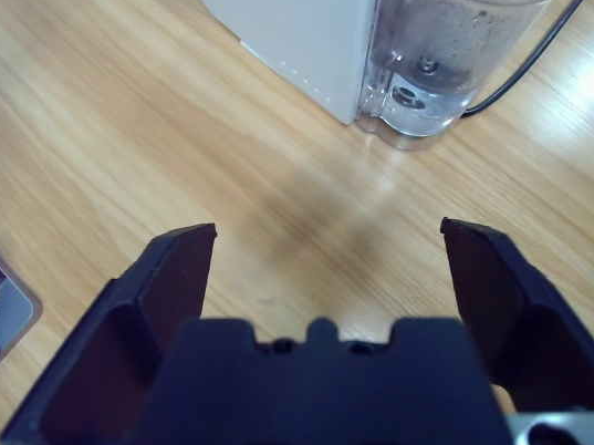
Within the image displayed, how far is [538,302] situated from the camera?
6.7 cm

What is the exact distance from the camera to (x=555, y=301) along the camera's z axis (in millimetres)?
67

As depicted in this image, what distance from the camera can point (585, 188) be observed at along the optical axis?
0.824 ft

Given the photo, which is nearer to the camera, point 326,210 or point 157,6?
point 326,210

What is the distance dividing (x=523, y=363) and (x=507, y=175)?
231 mm

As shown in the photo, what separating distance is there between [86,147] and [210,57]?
13.1 centimetres

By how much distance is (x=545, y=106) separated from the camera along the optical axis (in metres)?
0.269

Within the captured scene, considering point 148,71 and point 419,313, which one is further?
point 148,71

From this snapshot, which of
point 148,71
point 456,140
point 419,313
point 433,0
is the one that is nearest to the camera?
point 433,0

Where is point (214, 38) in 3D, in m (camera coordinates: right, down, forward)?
(-0.073, -0.163, 0.307)

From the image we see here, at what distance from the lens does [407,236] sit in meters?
0.255

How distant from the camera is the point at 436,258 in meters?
0.249

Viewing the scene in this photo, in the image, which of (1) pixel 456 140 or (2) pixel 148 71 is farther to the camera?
(2) pixel 148 71

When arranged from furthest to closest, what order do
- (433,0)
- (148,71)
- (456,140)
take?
(148,71) → (456,140) → (433,0)

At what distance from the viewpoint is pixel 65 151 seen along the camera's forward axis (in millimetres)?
292

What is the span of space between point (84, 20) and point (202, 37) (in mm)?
114

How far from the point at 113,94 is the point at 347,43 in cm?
21.6

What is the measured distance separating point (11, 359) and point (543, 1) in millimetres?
396

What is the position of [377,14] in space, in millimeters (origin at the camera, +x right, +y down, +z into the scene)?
(42, -107, 172)

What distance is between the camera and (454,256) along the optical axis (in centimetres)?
11.1

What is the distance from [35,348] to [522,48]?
470 millimetres

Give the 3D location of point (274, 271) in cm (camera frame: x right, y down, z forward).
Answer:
(-1.7, 3.9, 25.7)

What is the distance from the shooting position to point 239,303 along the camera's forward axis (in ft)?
0.831
